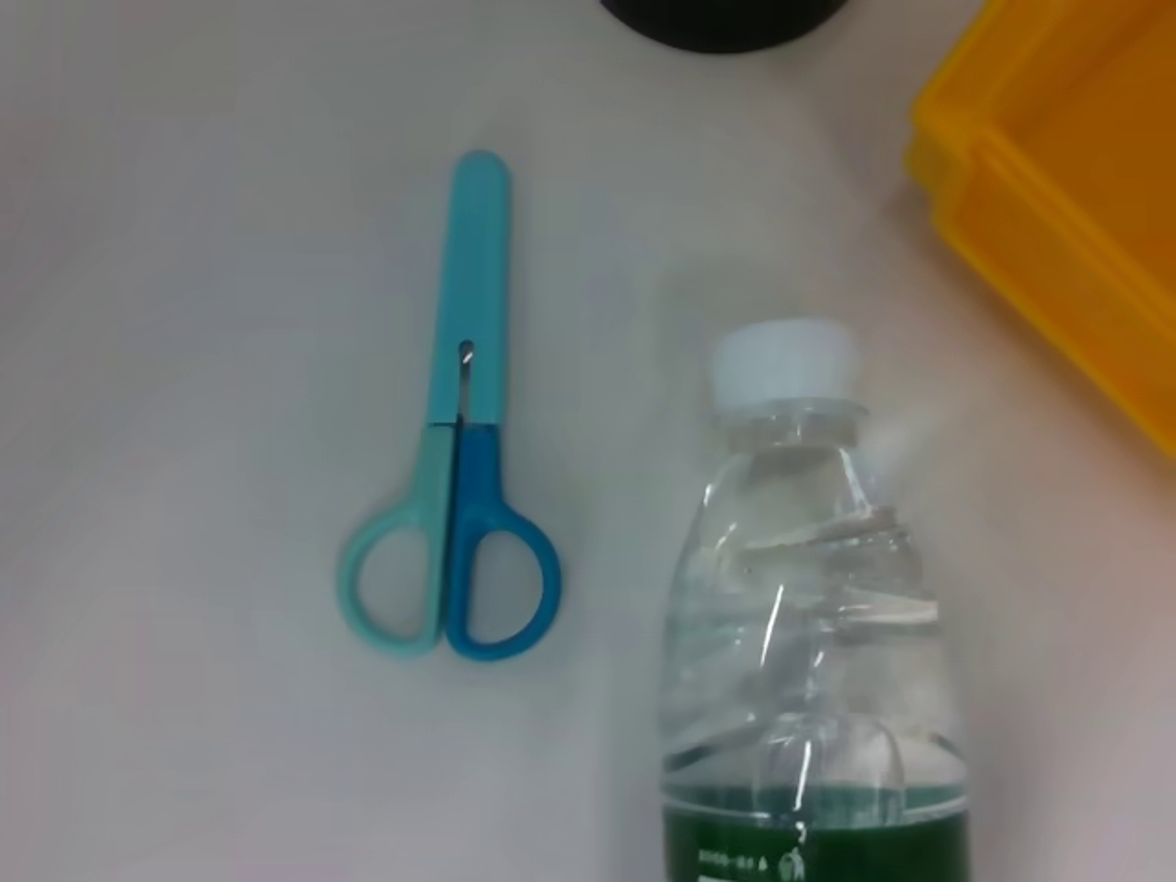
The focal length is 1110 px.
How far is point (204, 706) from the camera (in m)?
0.26
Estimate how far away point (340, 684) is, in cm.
25.9
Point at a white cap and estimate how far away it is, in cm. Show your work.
Position in the image: (765, 362)
Edge pixels: (712, 369), (857, 356)
Size in the image = √((857 - 712)² + (369 - 356)²) = 146 px
True size ≈ 3.1 cm
Distance from the camera = focal length × true size / size in the image = 1110 × 3.1 / 146 = 23.6 cm
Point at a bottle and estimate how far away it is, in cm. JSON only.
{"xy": [814, 763], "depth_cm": 20.6}
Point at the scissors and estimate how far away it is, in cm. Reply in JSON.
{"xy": [454, 504], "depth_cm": 26.2}
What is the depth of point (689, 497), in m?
0.26
